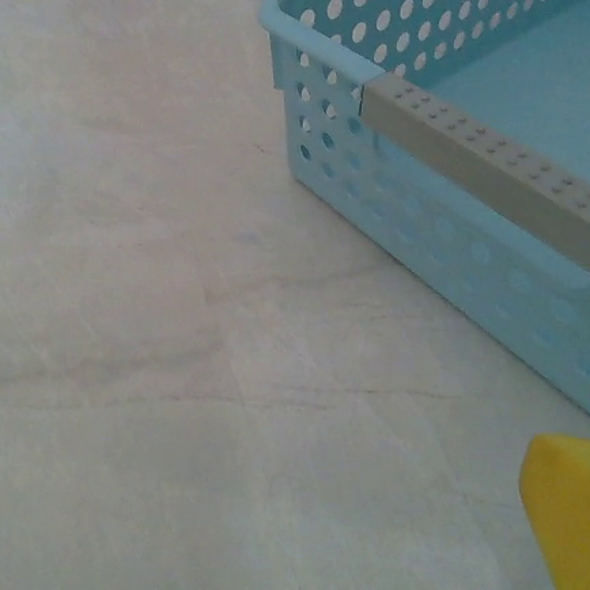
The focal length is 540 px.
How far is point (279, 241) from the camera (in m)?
0.232
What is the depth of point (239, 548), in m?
0.158
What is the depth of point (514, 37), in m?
0.307
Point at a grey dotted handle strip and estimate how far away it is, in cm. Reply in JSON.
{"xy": [582, 222], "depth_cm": 12.3}
